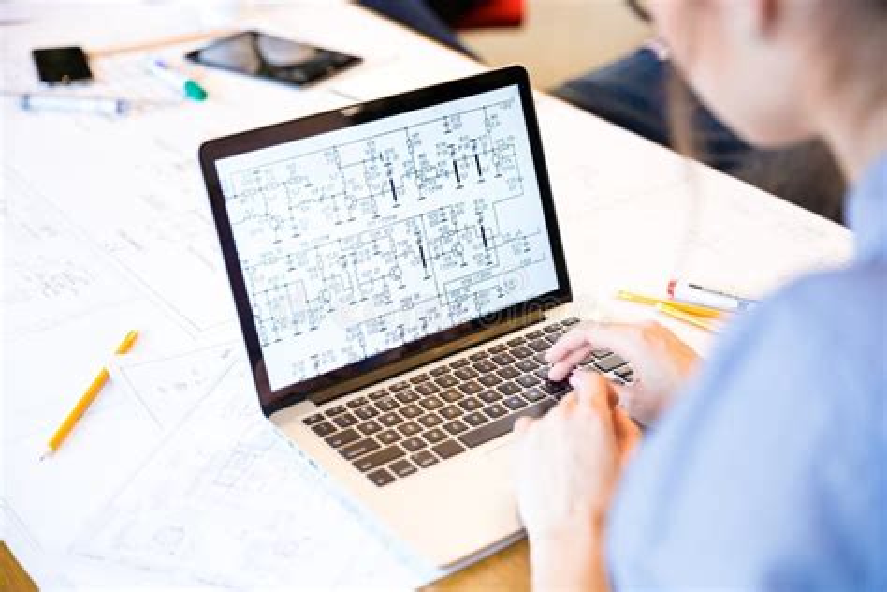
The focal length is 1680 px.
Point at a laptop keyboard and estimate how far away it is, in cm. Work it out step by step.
Position in the image: (453, 407)
Edges: (330, 444), (607, 351)
Apparent size = √((607 - 330)² + (444 - 351)²) = 292 px
Real size ≈ 22.5 cm
Depth = focal length · real size / apparent size = 1680 · 22.5 / 292 = 129.5 cm
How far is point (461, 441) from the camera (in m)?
1.263
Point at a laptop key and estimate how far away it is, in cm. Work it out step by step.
Position in the image: (504, 424)
Edges: (463, 443), (552, 401)
Apparent size = √((552 - 463)² + (443 - 401)²) = 98 px
Real size ≈ 7.5 cm
Depth = focal length · real size / apparent size = 1680 · 7.5 / 98 = 128.6 cm
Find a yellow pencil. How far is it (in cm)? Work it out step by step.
Position in the image: (87, 399)
Edges: (42, 459), (135, 332)
Apparent size = √((135 - 42)² + (459 - 332)²) = 157 px
Real size ≈ 12.4 cm
Depth = focal length · real size / apparent size = 1680 · 12.4 / 157 = 132.7 cm
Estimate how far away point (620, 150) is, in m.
1.785
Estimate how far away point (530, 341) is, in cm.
137.7
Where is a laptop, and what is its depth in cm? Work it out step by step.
Position in the image: (403, 296)
Edges: (369, 105), (451, 566)
Apparent size = √((451 - 369)² + (566 - 105)²) = 468 px
Real size ≈ 36.6 cm
Depth = focal length · real size / apparent size = 1680 · 36.6 / 468 = 131.4 cm
